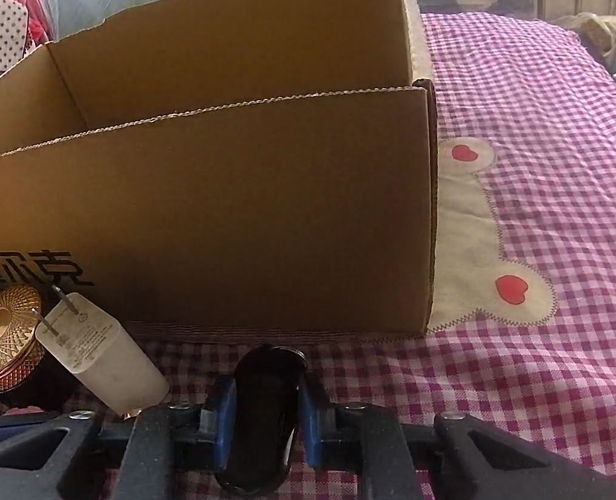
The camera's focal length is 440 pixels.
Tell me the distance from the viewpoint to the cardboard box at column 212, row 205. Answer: 0.144 m
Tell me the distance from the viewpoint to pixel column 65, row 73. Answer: 0.331 m
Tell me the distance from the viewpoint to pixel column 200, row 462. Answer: 0.089 m
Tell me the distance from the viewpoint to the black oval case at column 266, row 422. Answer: 0.137 m
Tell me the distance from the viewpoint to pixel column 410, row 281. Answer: 0.156 m
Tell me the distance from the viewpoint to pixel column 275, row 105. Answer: 0.114 m
